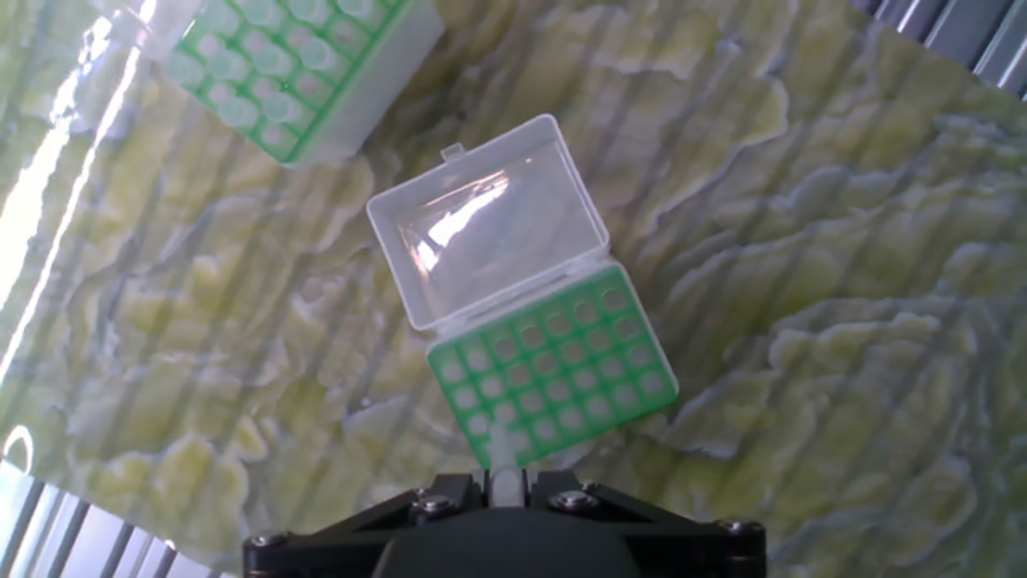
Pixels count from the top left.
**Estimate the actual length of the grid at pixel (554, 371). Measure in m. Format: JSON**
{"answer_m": 0.122}

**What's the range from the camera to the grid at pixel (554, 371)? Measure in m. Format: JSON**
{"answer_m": 0.412}

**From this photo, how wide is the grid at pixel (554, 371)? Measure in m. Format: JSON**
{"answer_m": 0.085}

